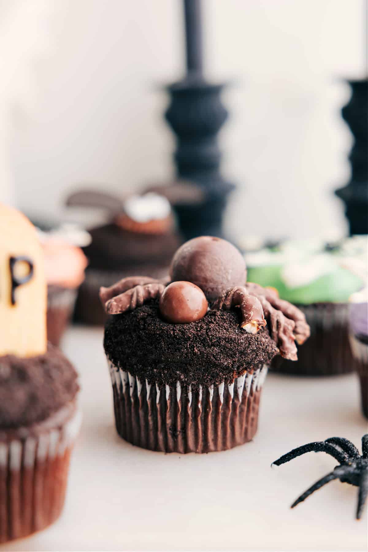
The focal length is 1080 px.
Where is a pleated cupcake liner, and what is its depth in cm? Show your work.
Pixel: (186, 413)
Edges: (114, 412), (258, 414)
Size in the image = √((258 − 114)² + (414 − 412)²) = 144 px
Real size ≈ 6.1 cm
Depth = focal length × real size ÷ size in the image = 1080 × 6.1 ÷ 144 = 45.8 cm
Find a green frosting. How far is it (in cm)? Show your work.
Pixel: (310, 291)
Edges: (247, 278), (358, 289)
Size in the image = √((358 − 247)² + (289 − 278)²) = 112 px
Real size ≈ 5.6 cm
Depth = focal length × real size ÷ size in the image = 1080 × 5.6 ÷ 112 = 54.0 cm
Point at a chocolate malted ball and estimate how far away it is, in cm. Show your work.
Pixel: (209, 265)
Edges: (173, 258), (246, 273)
Size in the image = √((246 − 173)² + (273 − 258)²) = 75 px
Real size ≈ 3.2 cm
Depth = focal length × real size ÷ size in the image = 1080 × 3.2 ÷ 75 = 46.1 cm
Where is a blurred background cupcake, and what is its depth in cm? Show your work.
Pixel: (124, 245)
Edges: (76, 320), (156, 194)
Size in the image = √((156 − 76)² + (320 − 194)²) = 149 px
Real size ≈ 8.5 cm
Depth = focal length × real size ÷ size in the image = 1080 × 8.5 ÷ 149 = 61.6 cm
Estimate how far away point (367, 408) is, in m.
0.497
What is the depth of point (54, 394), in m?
0.397
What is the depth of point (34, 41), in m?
0.726
